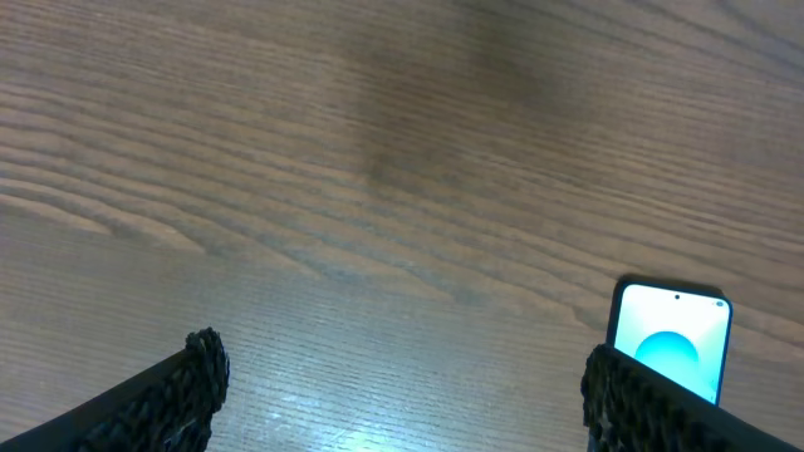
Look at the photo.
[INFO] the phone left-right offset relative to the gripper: right 17.4 cm
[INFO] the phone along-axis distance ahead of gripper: 14.1 cm
